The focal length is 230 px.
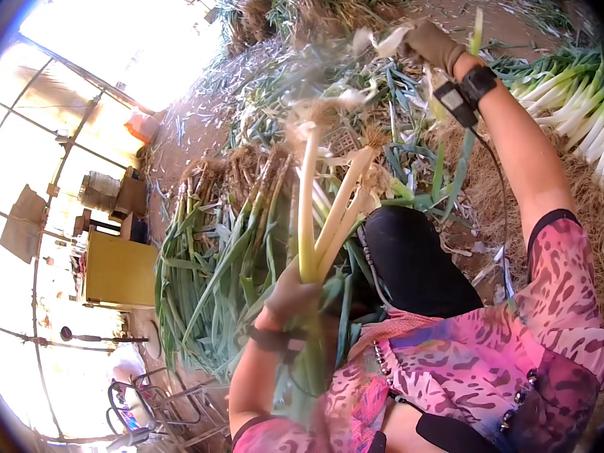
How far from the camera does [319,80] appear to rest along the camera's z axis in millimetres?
1294

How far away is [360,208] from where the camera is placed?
438mm

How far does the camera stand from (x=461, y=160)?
0.511 m

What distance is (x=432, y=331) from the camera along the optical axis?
0.317m

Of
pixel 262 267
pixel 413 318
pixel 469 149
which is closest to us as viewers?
pixel 413 318

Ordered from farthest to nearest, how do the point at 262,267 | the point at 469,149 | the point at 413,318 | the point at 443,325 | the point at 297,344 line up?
the point at 262,267 > the point at 469,149 > the point at 413,318 > the point at 297,344 > the point at 443,325

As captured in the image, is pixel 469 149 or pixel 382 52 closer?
pixel 382 52

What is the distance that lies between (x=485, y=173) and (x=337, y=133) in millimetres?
610

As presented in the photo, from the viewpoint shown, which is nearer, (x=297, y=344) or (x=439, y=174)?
(x=297, y=344)

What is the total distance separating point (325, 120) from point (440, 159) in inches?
30.89

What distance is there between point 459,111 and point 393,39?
0.150 m

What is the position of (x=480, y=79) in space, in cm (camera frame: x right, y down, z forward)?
(22.0, -18.5, 17.9)

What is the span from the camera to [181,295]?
32.58 inches

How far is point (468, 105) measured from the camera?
8.60 inches

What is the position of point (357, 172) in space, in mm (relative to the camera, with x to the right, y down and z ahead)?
(107, -105, 431)

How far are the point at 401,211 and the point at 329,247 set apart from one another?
228 mm

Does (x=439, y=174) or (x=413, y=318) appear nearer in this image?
(x=413, y=318)

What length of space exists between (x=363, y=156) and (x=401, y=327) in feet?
1.154

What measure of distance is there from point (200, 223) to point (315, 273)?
2.497ft

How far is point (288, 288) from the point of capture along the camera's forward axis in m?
0.375

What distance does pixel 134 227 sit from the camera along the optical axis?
2213mm

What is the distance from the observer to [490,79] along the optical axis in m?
0.172

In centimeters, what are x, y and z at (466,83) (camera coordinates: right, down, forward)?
(21.2, -18.9, 20.2)
